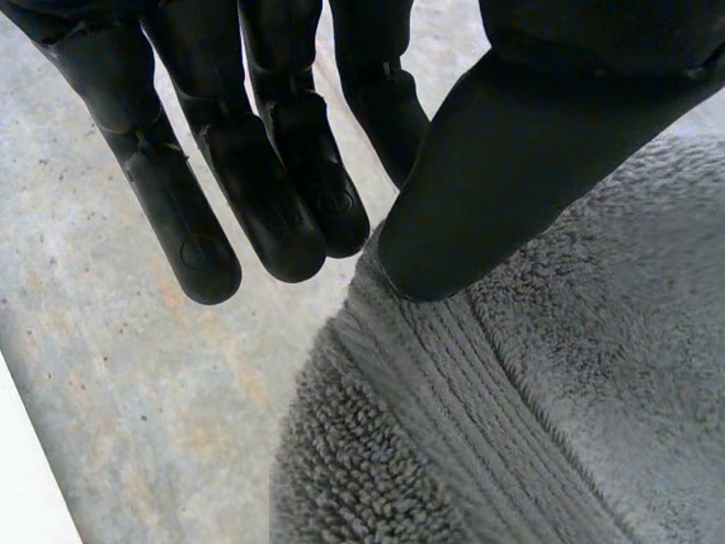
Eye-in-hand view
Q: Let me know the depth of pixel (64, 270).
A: 65.7 cm
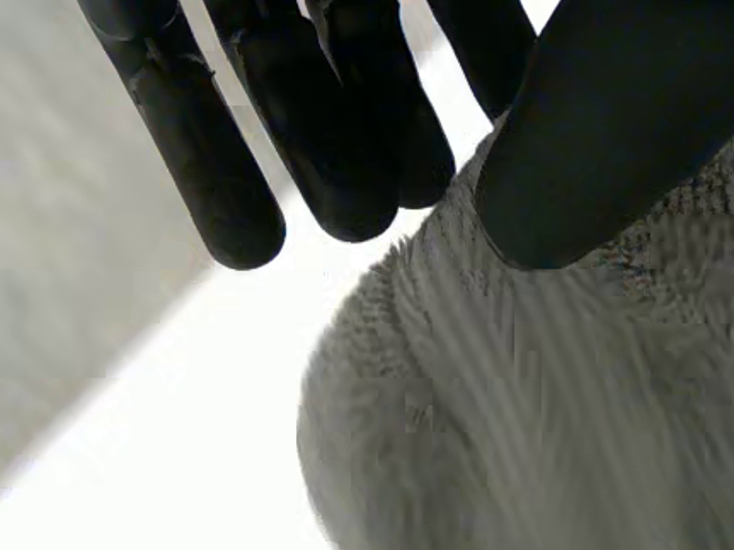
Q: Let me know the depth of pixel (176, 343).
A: 54.2 cm
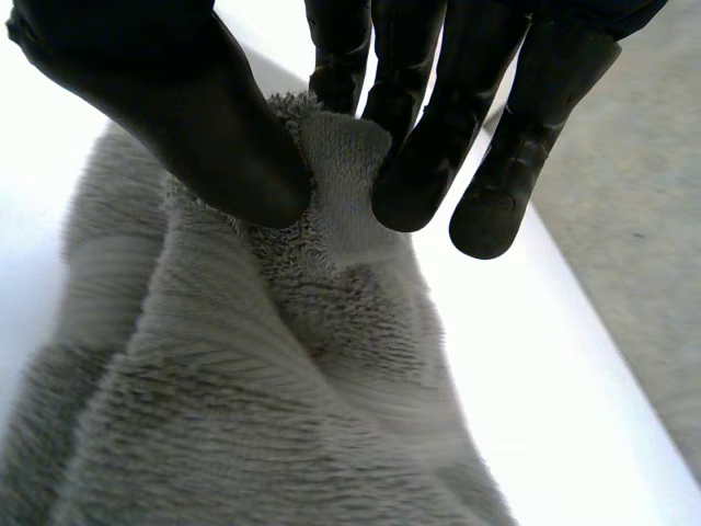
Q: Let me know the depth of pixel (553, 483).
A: 28.8 cm
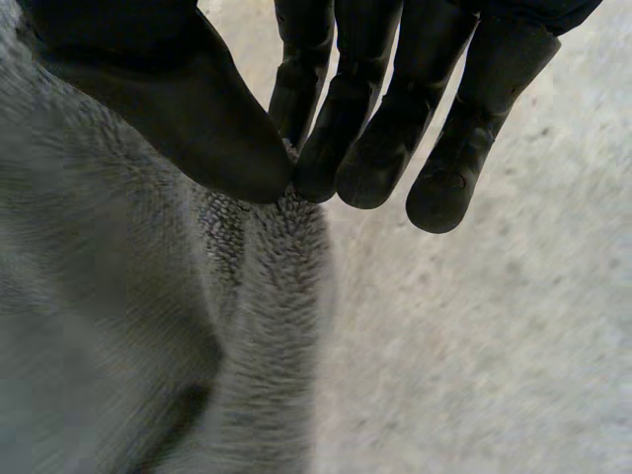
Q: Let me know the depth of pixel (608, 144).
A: 44.3 cm
